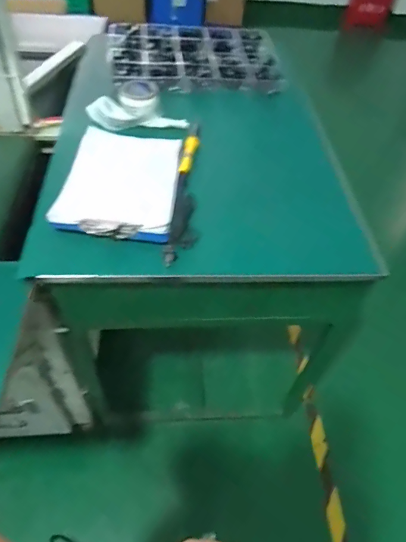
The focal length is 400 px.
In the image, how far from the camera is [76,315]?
0.722 m

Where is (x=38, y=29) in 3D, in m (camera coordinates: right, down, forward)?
(-0.537, -0.787, 1.301)

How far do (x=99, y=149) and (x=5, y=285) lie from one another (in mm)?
373

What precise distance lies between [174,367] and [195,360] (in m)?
0.072

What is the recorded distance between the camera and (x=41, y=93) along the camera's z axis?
1.106 metres

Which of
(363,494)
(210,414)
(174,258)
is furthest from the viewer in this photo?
(210,414)

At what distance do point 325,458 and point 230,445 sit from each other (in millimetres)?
304

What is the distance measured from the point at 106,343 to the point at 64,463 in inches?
14.02

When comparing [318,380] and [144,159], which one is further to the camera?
[318,380]

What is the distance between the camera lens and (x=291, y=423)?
1.236 metres

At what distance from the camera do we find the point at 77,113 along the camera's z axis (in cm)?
95.5

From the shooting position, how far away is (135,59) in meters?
1.173

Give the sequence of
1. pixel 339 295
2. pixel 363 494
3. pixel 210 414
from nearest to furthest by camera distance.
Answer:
pixel 339 295, pixel 363 494, pixel 210 414

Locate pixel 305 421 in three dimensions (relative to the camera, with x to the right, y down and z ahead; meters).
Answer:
(0.319, 0.472, 1.248)

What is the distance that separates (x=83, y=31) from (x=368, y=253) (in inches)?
47.52

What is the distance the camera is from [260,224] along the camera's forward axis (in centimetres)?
83.5

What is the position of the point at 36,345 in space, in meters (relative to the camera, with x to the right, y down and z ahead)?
(-0.347, 0.154, 0.832)

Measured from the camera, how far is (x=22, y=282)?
0.678 metres

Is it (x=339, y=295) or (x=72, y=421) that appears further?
(x=72, y=421)

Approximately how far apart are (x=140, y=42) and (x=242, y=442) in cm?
126.2

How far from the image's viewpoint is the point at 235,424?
124.3cm

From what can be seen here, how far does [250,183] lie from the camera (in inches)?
32.77

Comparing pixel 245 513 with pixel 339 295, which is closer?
pixel 339 295
